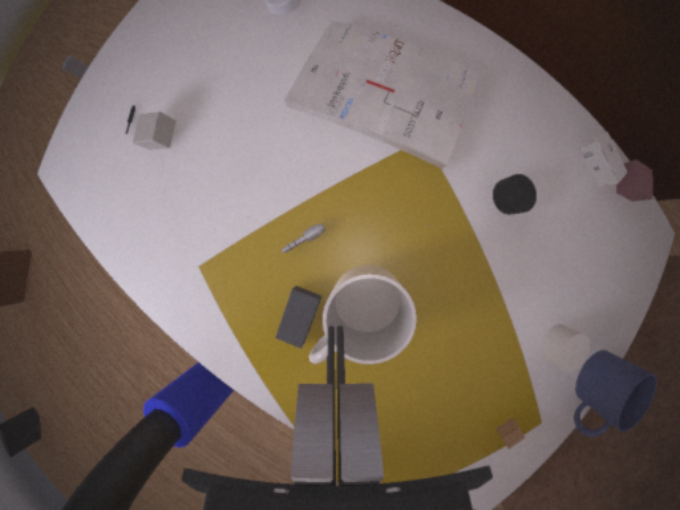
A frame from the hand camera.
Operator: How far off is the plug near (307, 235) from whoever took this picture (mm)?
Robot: I'd say 299 millimeters.
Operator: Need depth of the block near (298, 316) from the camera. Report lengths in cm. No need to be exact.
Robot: The camera is 30 centimeters from the block near (298, 316).
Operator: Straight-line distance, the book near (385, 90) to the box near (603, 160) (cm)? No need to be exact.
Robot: About 29 centimeters.
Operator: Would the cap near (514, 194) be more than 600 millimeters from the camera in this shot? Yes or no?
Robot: no
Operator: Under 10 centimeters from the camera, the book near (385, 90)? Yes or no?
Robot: no
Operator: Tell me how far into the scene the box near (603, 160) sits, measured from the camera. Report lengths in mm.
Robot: Around 246 millimeters.
